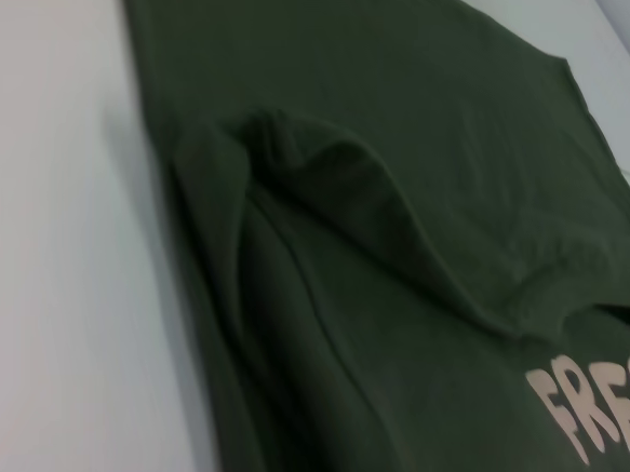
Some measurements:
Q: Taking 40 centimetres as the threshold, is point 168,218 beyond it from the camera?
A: no
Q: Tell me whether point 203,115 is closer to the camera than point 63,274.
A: no
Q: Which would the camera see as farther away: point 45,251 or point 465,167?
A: point 465,167
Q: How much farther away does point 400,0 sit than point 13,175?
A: about 28.5 centimetres
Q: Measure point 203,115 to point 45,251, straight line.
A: about 9.8 centimetres
